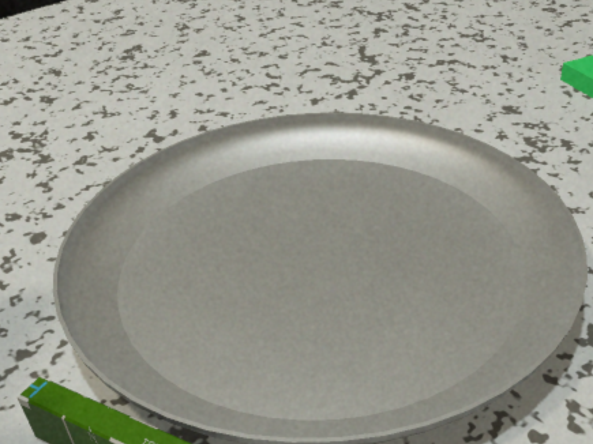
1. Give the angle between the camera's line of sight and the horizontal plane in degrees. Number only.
35
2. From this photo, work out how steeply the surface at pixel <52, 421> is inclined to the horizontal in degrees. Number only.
89
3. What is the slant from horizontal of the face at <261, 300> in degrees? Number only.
0
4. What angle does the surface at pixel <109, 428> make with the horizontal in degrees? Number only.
1
